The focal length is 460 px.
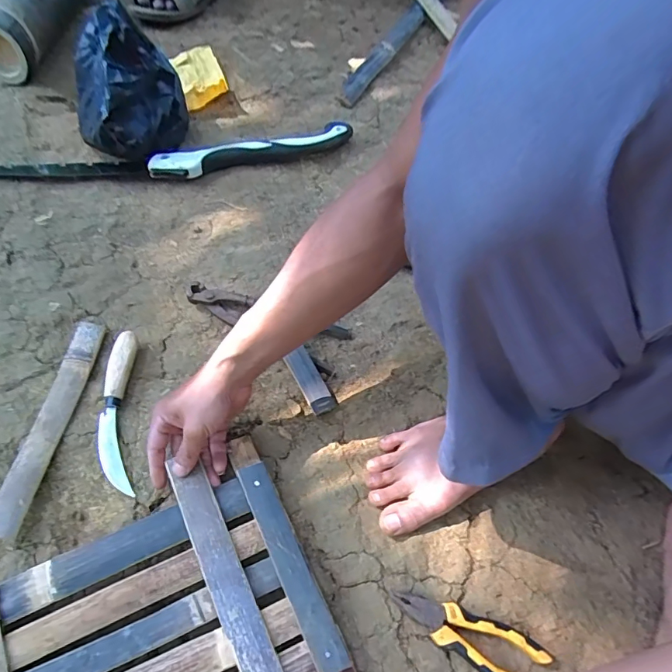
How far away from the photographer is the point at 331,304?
0.454m

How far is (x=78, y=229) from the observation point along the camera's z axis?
0.658 metres

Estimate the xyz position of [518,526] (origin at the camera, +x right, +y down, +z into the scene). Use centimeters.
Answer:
(19.9, 21.4, 50.9)

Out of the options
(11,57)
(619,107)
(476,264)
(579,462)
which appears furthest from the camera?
(11,57)

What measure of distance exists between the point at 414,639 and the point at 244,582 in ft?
0.582

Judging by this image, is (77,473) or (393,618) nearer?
(393,618)

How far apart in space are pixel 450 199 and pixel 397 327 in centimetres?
43.3

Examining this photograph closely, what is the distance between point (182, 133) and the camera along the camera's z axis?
76.3 centimetres

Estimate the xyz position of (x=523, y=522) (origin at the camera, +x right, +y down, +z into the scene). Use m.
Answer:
(0.204, 0.210, 0.511)

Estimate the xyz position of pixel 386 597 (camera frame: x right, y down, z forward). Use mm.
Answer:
(51, 269, 442)

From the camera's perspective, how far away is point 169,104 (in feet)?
2.349

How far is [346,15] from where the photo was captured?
1.097 metres

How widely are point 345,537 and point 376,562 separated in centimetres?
4.0

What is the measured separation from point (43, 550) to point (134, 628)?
14.4 centimetres

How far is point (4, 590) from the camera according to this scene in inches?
14.94

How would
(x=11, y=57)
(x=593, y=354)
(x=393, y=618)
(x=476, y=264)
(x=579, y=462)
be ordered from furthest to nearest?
(x=11, y=57) > (x=579, y=462) > (x=393, y=618) > (x=593, y=354) > (x=476, y=264)

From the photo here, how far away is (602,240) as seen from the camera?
19.2 centimetres

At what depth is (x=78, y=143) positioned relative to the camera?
2.468 feet

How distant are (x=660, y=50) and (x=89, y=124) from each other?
0.742 metres

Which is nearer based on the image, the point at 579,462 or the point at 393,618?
the point at 393,618

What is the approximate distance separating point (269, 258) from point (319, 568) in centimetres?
42.2

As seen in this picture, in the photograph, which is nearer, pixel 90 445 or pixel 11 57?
pixel 90 445

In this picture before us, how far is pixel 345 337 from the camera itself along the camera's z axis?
2.048 ft
